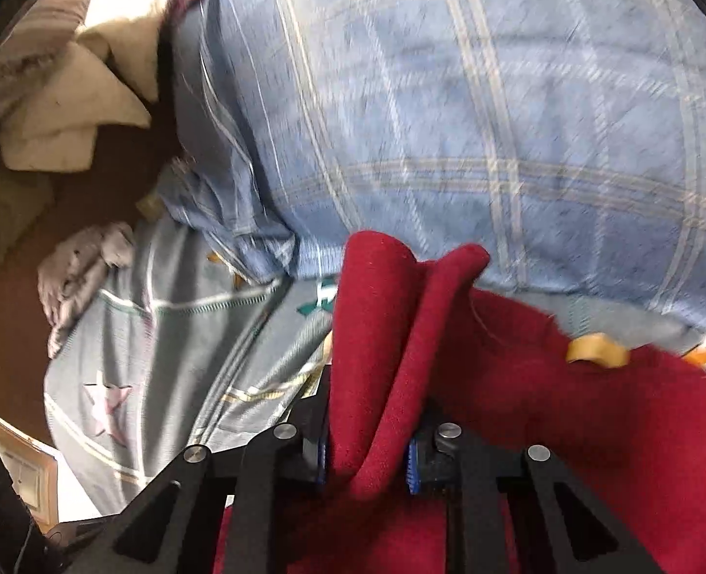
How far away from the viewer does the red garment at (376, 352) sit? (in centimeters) around 8.1 centimetres
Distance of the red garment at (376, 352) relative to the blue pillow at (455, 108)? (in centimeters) around 17.8 centimetres
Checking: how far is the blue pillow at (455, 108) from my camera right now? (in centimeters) around 17.1 centimetres
